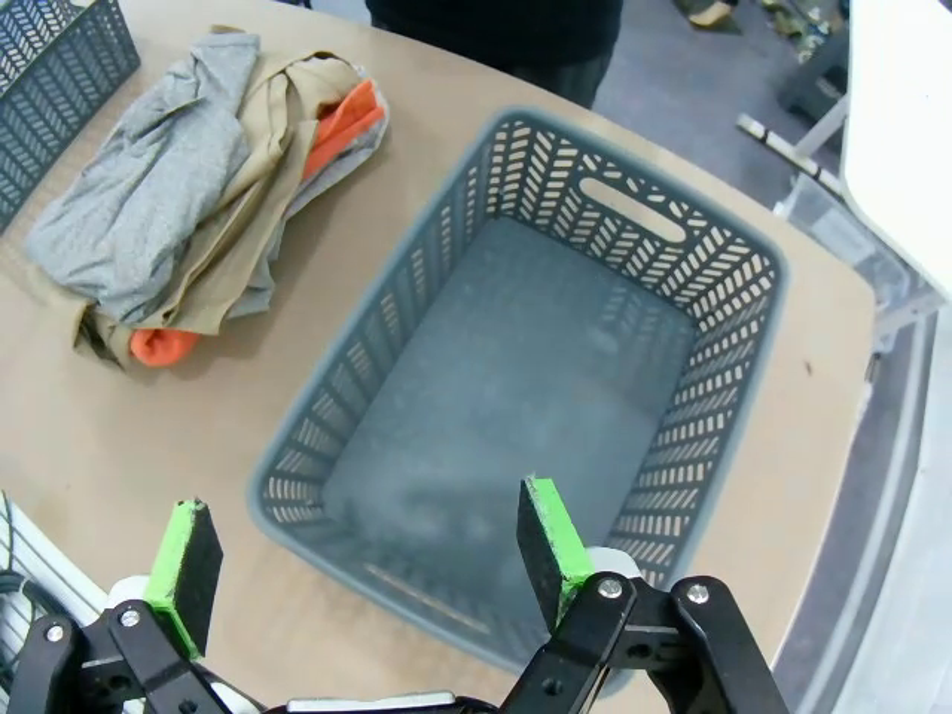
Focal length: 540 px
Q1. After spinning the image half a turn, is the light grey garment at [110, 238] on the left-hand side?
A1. No.

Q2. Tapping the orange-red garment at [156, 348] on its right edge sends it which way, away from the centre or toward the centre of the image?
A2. Away from the centre.

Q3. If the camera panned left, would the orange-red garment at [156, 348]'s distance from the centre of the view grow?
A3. No.

